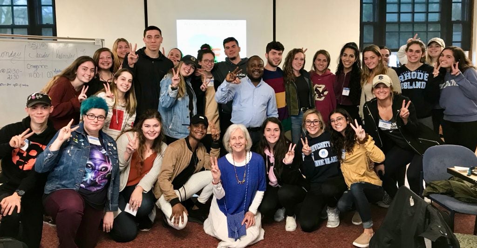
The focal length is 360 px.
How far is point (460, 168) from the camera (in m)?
2.59
